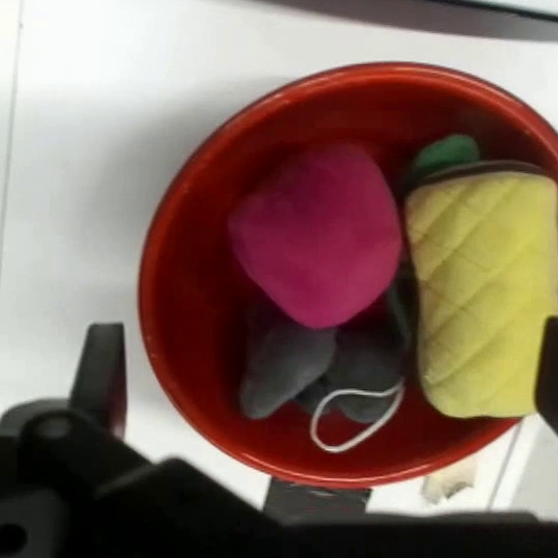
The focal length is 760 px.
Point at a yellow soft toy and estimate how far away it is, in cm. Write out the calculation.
Pixel: (484, 295)
Endpoints: (479, 171), (492, 417)
Span in pixels = sqrt((492 - 479)**2 + (417 - 171)**2) = 246 px
True span ~ 7.9 cm
Distance = focal length * true span / span in pixels = 760 * 7.9 / 246 = 24.4 cm
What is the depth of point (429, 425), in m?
0.282
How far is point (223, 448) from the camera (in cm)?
27.0
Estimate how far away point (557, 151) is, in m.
0.244
